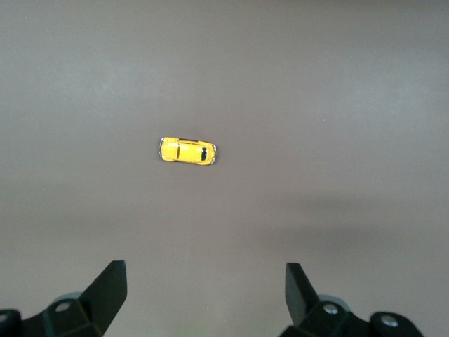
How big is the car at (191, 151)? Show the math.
Physical size ≈ 11.1 cm
Edges: (159, 148), (216, 154)
Apparent size = sqrt((216 - 159)^2 + (154 - 148)^2) = 57 px
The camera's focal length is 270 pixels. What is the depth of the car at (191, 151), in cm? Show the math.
Distance from the camera = focal length * physical size / apparent size = 270 * 11.1 / 57 = 52.6 cm
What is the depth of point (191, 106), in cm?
54.0
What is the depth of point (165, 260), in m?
0.59
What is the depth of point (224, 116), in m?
0.54
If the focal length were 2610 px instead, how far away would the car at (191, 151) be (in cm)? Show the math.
Distance from the camera = focal length * physical size / apparent size = 2610 * 11.1 / 57 = 508.3 cm
